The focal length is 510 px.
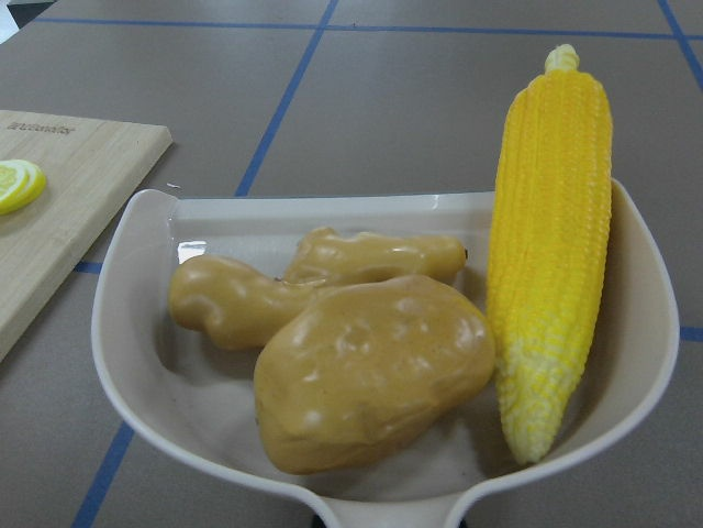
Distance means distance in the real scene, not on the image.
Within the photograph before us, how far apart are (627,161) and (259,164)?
30.3 cm

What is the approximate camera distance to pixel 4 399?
305 mm

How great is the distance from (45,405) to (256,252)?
15.3 cm

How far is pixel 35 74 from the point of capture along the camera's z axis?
580 millimetres

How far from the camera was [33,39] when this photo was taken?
647mm

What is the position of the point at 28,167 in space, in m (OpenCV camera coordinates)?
(-0.256, -0.079, 0.403)

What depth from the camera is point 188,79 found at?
0.547 meters

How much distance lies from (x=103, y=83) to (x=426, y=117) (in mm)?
356

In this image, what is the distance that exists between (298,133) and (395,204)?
17.5 centimetres

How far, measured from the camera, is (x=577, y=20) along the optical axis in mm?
578

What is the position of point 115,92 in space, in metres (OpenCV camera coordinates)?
(-0.250, -0.184, 0.540)

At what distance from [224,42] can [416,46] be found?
0.226 metres

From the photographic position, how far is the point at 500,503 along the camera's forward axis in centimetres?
24.7

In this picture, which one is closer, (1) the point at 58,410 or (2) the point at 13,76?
(1) the point at 58,410

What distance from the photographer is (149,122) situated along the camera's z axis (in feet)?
1.628

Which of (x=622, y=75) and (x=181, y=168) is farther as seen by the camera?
(x=622, y=75)

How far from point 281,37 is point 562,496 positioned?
1.798 feet

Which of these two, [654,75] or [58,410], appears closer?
[58,410]

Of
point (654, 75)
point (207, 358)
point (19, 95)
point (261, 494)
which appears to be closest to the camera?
point (261, 494)

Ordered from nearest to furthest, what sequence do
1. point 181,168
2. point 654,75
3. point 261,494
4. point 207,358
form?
point 261,494 < point 207,358 < point 181,168 < point 654,75

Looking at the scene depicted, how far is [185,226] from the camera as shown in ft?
1.084

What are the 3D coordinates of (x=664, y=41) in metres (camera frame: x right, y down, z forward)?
(0.328, -0.237, 0.534)

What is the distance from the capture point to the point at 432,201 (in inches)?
12.98
